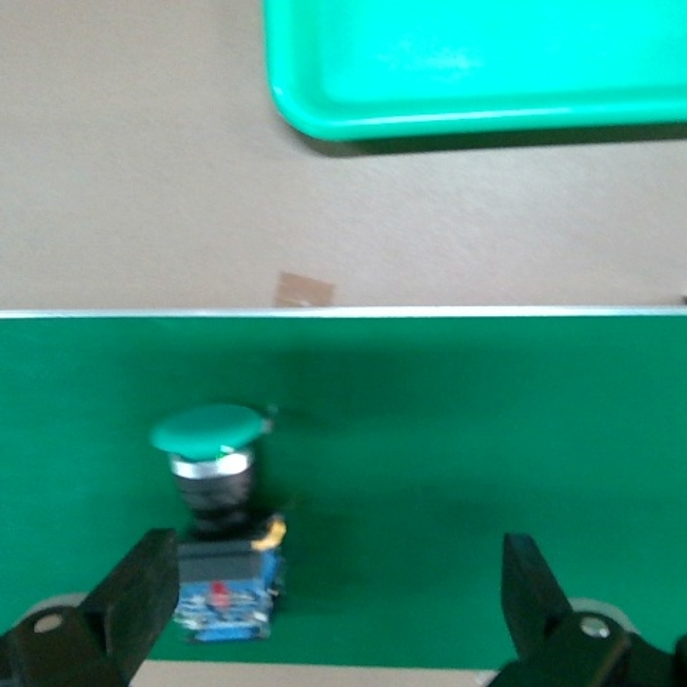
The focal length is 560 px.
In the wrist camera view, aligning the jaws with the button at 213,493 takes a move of 49 millimetres left and 2 millimetres up.
